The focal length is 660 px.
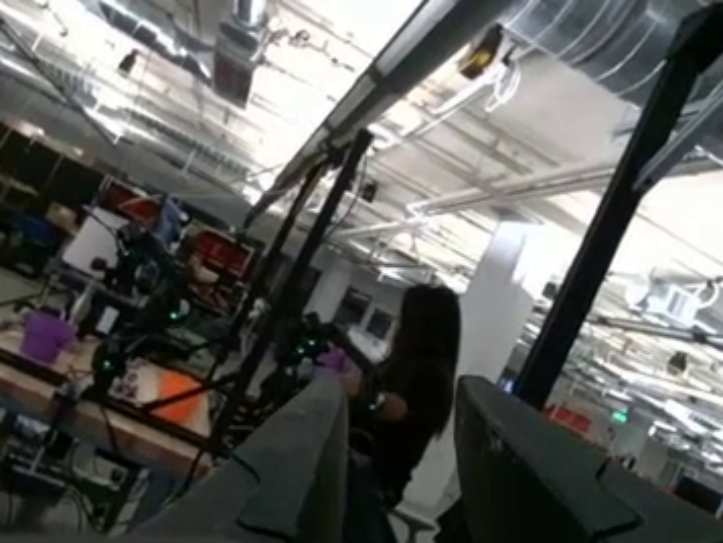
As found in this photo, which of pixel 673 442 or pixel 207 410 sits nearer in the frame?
pixel 207 410

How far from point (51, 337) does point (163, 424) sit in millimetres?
513

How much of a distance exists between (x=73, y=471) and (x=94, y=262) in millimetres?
930

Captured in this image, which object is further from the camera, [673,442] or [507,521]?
[673,442]

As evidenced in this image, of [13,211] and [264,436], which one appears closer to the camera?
[264,436]

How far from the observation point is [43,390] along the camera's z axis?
1.708m

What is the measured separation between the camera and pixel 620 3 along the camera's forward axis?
2.352m

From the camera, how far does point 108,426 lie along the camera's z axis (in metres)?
1.714

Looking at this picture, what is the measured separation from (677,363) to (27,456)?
507.6 cm

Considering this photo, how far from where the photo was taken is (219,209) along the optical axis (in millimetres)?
5962

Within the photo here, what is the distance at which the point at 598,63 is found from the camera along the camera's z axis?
2.549 meters

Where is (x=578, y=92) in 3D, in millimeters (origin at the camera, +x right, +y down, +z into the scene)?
(1173, -970, 3616)

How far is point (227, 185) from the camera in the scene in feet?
19.432

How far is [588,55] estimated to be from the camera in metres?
2.521

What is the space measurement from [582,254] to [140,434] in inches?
53.58

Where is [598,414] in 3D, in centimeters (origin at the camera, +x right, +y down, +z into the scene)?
(209.5, 126.9, 580.9)

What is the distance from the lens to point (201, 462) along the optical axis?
1.790 meters

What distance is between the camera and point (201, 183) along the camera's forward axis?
19.386 feet

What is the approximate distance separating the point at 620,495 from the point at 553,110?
13.539ft

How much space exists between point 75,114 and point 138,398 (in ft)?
14.853

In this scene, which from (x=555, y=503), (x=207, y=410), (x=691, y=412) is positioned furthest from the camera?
(x=691, y=412)

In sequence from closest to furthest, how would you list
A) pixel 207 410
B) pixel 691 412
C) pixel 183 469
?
pixel 183 469 → pixel 207 410 → pixel 691 412

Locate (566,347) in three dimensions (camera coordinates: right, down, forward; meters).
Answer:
(0.248, 0.093, 0.799)
